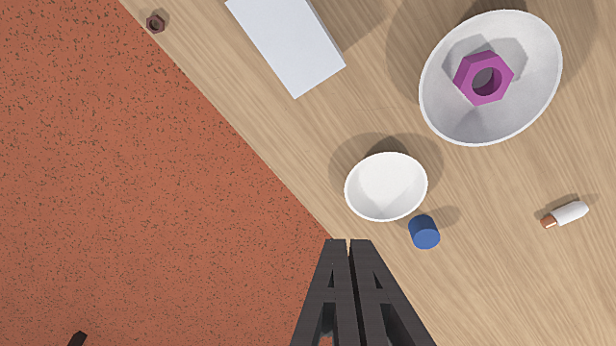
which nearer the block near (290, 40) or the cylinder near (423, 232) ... the block
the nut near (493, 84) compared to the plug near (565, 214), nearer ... the nut
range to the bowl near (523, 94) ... 34 centimeters
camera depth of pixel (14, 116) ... 120 centimeters
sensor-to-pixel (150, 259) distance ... 149 centimeters
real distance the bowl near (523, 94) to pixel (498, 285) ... 25 centimeters
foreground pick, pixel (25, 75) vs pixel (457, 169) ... pixel (457, 169)
